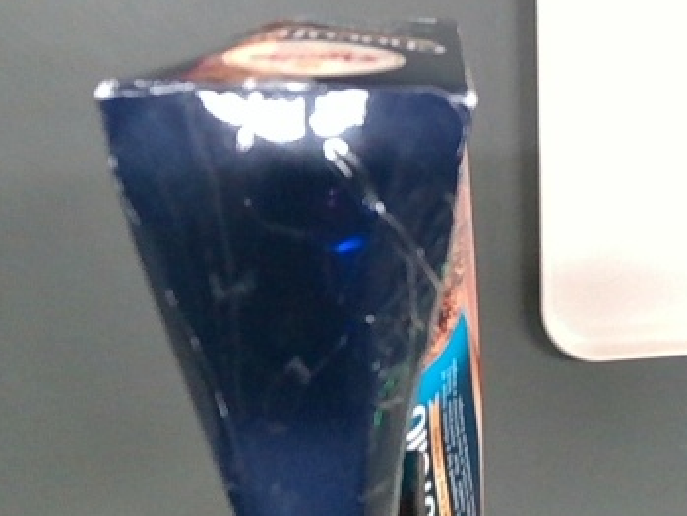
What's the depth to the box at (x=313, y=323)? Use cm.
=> 8.2
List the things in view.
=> A dark blue box, a white object with a rounded corner, a grey surface
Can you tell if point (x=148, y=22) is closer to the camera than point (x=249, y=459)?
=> no
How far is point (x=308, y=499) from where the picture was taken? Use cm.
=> 9.2
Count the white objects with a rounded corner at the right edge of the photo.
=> One
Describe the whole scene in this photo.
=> A glossy dark blue box with creased, scratched sides is seen close up, with its top edge and part of a printed side visible. It is against a plain grey surface. A white object with a rounded corner is partly in view at the right.
